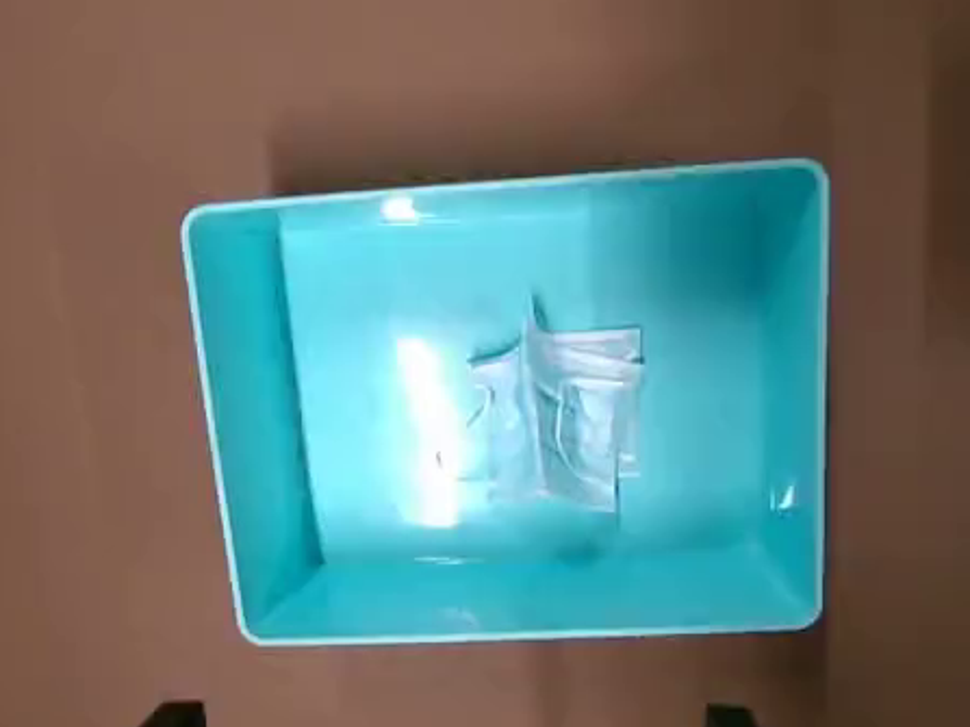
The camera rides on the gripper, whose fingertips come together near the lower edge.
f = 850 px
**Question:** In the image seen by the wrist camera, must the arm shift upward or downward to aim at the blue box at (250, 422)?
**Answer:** Up.

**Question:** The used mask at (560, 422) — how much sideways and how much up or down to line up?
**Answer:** 3.7 cm right / 1.7 cm up.

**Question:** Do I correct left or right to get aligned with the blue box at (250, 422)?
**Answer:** Left.

